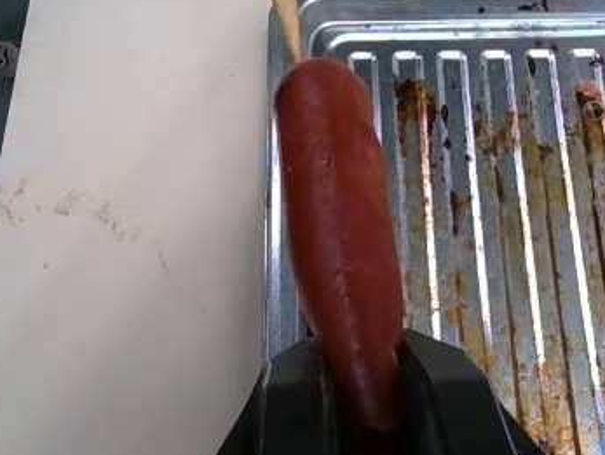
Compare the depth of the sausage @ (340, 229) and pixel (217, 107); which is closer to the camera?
the sausage @ (340, 229)
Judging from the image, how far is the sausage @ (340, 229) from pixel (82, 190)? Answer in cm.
12.5 cm
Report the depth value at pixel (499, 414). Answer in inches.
2.7 in
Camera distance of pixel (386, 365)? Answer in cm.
8.3 cm
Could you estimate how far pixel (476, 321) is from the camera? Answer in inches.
6.8 in
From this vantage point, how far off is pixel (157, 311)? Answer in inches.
7.1 in
